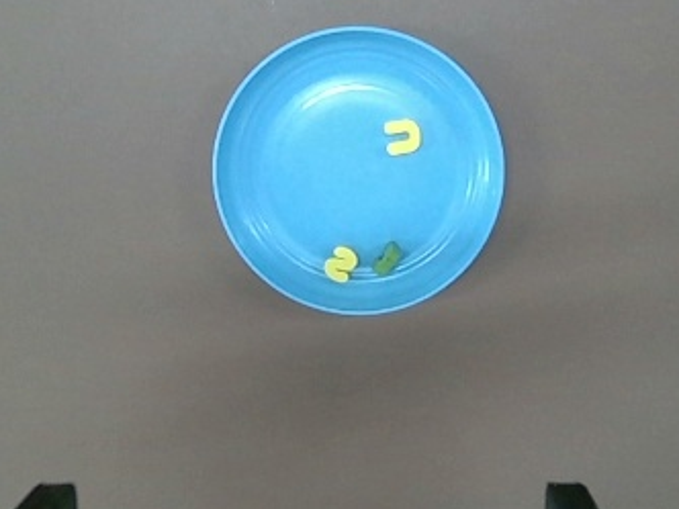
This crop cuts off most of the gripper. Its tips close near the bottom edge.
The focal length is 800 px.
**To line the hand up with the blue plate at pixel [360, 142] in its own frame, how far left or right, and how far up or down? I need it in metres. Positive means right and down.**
0.007, -0.069

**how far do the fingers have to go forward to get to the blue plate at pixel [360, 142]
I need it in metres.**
0.397

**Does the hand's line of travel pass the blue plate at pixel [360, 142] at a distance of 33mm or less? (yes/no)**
no

